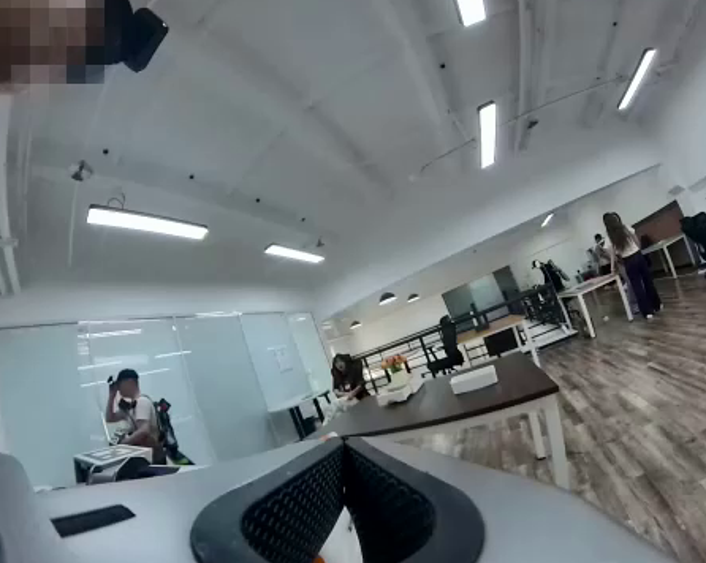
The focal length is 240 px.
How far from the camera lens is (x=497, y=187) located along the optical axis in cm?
399.3

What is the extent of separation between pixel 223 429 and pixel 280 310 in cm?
242.6

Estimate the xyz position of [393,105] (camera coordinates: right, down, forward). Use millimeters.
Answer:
(506, -2232, 2734)

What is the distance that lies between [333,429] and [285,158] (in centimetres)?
315.8

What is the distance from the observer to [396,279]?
4.726m

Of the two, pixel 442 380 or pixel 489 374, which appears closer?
pixel 489 374

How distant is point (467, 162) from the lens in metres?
4.002

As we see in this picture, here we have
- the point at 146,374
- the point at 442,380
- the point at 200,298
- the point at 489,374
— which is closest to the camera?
the point at 489,374

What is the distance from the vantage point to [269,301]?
4399 mm

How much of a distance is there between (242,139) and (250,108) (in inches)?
15.83

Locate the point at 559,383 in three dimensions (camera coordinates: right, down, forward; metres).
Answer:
(2.175, 0.975, 1.903)

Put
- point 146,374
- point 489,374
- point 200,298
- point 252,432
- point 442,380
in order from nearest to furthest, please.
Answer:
point 489,374, point 442,380, point 146,374, point 252,432, point 200,298

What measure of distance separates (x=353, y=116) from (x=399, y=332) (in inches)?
204.85

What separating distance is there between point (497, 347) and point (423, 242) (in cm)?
243.4

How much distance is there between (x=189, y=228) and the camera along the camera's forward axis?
88.06 inches

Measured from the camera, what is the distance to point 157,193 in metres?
2.431

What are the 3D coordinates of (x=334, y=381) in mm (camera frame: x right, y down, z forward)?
(-245, 1357, 3041)

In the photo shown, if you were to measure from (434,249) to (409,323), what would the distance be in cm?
273.9

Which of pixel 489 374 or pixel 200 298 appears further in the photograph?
pixel 200 298

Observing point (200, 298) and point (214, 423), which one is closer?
point (214, 423)

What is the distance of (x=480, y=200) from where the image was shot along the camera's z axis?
13.560ft

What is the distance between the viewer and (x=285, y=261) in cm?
496.8

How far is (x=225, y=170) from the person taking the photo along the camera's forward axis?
107.38 inches
